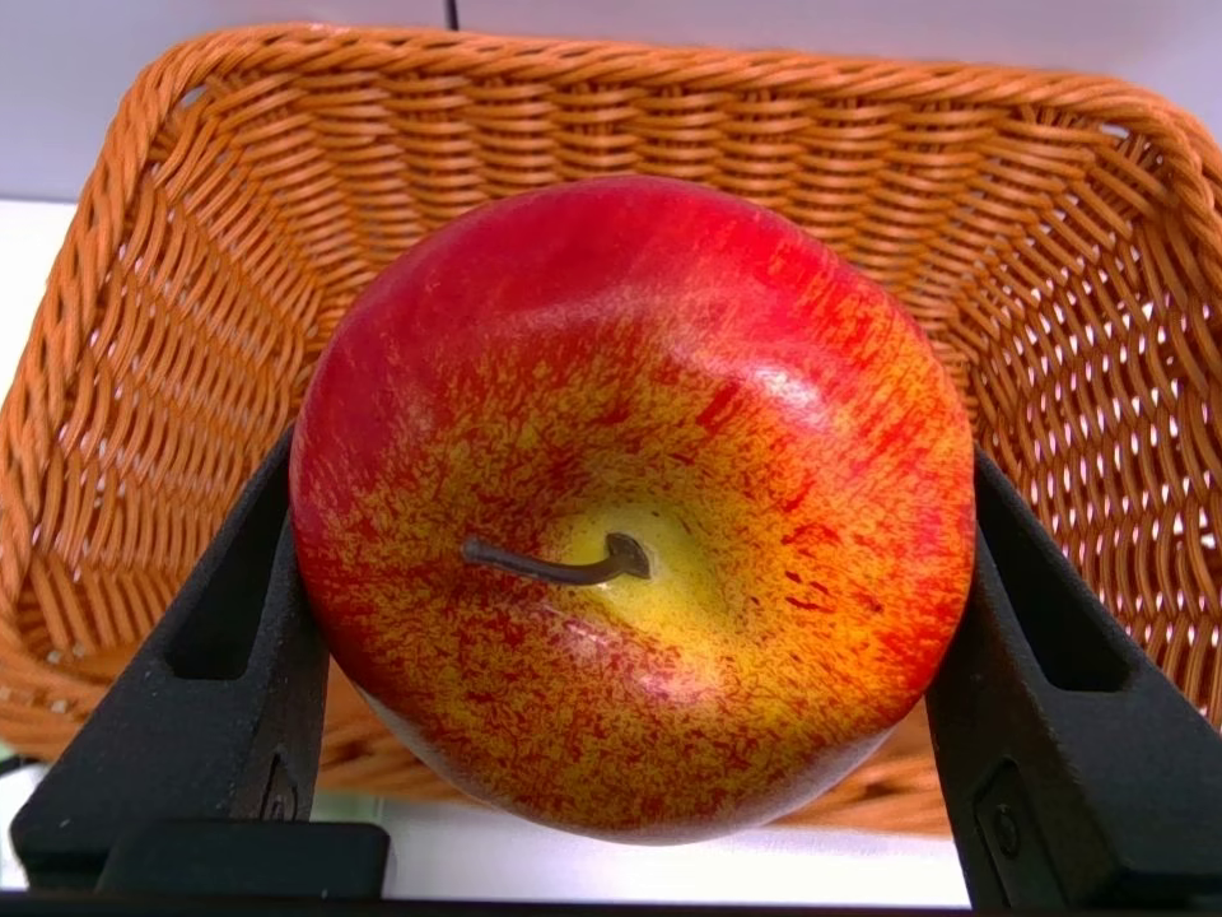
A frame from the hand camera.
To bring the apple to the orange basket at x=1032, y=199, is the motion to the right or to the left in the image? Right.
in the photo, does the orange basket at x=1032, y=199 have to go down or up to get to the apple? Down.
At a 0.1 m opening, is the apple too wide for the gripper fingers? No.
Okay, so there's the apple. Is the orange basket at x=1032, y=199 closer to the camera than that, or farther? Farther.
